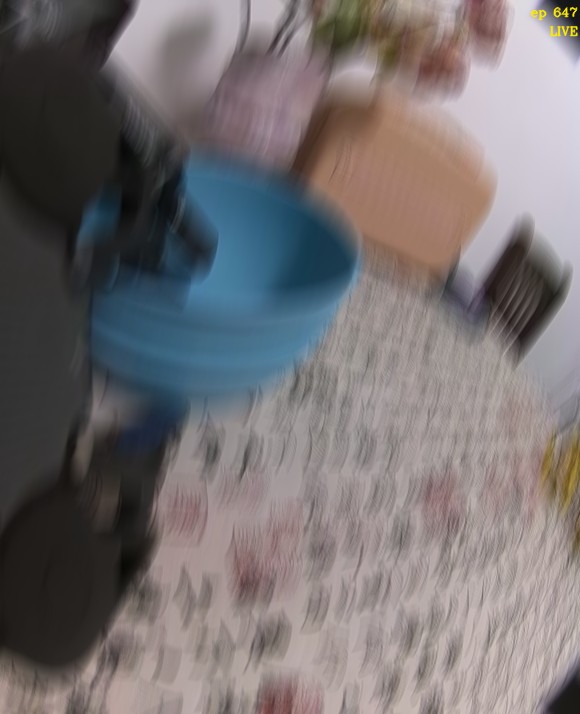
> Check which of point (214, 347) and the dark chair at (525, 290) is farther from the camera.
The dark chair at (525, 290).
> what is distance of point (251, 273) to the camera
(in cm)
19.2 centimeters.
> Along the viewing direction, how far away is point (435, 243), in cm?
46.7 centimeters.
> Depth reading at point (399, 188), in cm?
40.3 centimeters.
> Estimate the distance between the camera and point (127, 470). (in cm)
7.5 centimeters.
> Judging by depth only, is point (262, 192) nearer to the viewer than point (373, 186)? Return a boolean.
True
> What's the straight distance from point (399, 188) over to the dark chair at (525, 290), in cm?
69.0 centimeters.
